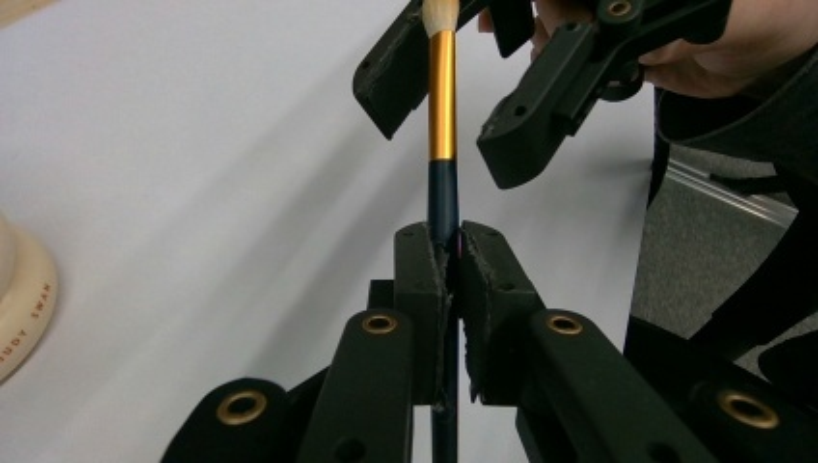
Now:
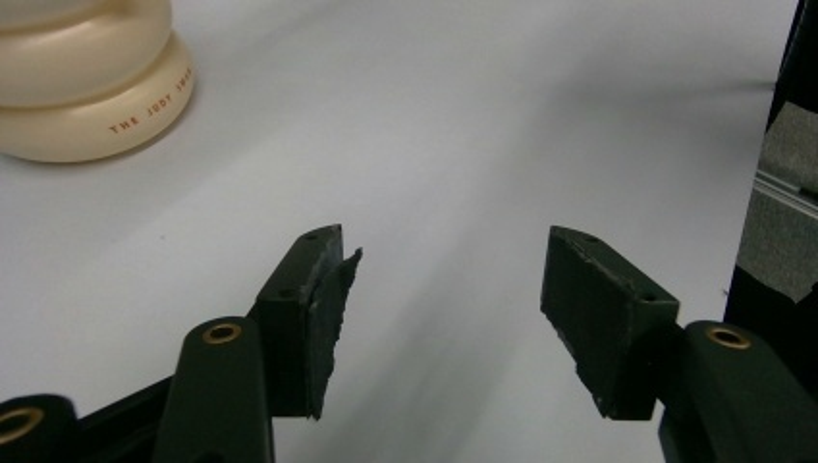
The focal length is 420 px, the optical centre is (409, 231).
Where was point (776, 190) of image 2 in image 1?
[689, 178]
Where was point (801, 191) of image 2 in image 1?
[711, 177]
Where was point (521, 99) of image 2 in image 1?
hidden
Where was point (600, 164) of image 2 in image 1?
hidden
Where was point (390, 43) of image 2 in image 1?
[276, 185]
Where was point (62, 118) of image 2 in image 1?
out of view
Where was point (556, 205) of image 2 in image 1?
hidden
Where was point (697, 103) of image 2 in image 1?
[580, 208]
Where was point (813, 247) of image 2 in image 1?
[724, 229]
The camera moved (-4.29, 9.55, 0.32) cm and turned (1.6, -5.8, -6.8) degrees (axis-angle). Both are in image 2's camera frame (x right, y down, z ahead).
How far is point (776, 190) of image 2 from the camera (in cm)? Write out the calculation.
In image 1: (689, 178)
Lens distortion: small
With the camera's turn undone = (689, 178) rotated by (-1.6, 5.8, 6.8) degrees = (758, 225)
Disparity in y = 225 - 190 = 35 px
Pixels from centre = 225 - 231 = -6 px
Depth = (focal length * move down - pixels from centre * move ahead) / disparity = (420 * 9.55 - (-6) * 0.32) / 35 = (4011 - (-1.92)) / 35 = 4012.92 / 35 = 114.7 cm
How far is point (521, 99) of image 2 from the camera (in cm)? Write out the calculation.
In image 1: hidden, so can't triangulate
Estimated depth ~ 26.3 cm
